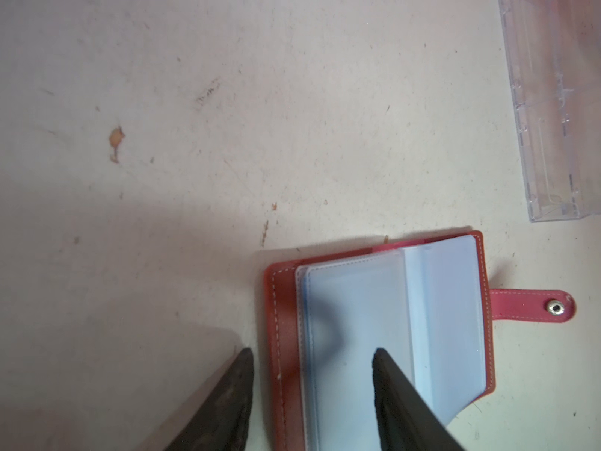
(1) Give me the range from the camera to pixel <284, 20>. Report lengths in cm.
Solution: 11.0 cm
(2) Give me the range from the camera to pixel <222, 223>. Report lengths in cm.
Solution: 9.7 cm
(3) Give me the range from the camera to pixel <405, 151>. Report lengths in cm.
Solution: 14.2 cm
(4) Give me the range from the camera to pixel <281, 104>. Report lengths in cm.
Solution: 10.8 cm
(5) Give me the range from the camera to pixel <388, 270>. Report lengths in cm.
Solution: 12.0 cm
